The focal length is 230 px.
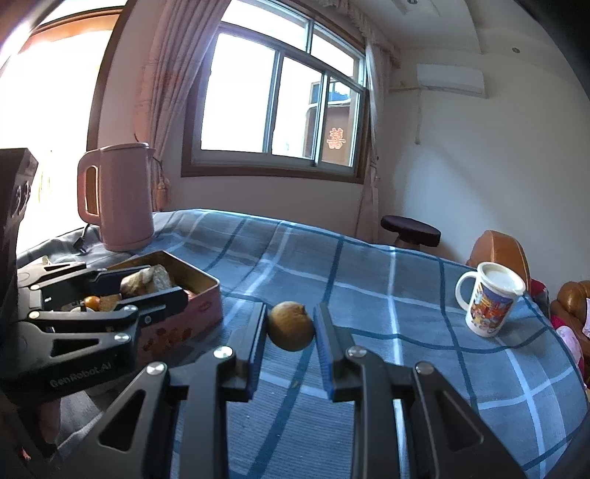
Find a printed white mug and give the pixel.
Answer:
(489, 302)

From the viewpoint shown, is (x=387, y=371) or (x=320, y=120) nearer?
(x=387, y=371)

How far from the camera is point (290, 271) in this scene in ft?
1.250

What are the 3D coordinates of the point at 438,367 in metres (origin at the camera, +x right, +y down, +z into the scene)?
(0.177, 0.136, 0.196)

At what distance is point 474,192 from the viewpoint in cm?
161.1

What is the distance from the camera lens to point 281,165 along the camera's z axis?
156.7 cm

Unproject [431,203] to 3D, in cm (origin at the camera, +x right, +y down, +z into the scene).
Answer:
(152.7, -51.6, 202.2)

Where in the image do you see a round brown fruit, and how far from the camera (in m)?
(290, 326), 0.107 m

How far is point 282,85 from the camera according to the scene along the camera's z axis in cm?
135.5

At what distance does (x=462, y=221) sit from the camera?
1774 mm

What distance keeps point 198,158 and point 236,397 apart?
1342 millimetres

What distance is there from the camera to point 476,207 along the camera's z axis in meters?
1.629

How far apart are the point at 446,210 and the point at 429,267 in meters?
2.128

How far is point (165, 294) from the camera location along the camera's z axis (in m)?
0.127

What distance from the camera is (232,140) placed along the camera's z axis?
51.65 inches

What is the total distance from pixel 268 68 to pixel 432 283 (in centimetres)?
168.6

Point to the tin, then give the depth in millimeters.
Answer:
(192, 313), 216 millimeters

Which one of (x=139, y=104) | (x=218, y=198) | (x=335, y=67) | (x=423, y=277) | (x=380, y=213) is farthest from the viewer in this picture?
(x=380, y=213)

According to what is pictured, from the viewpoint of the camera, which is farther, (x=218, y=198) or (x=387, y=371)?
(x=218, y=198)

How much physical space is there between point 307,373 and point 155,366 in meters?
0.168
